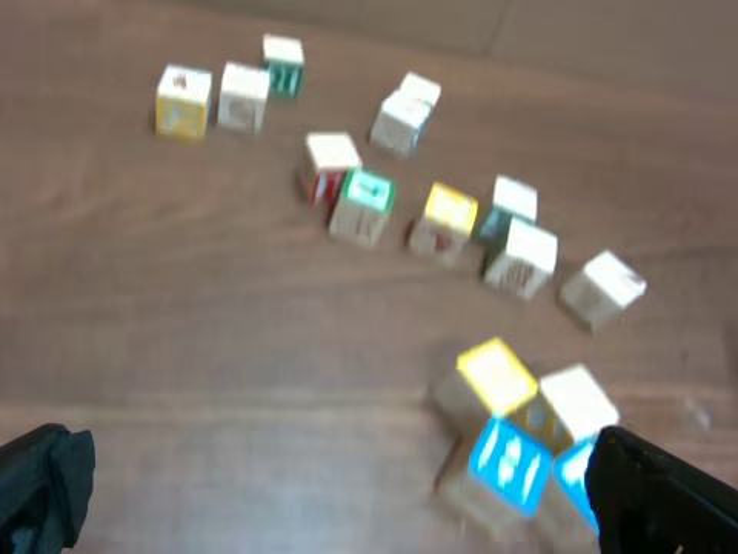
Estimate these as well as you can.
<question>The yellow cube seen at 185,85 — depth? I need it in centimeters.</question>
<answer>About 31.2 centimeters.</answer>
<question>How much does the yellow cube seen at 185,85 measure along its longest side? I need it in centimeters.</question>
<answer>About 4.4 centimeters.</answer>
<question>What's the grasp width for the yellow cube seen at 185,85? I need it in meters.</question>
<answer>About 0.031 meters.</answer>
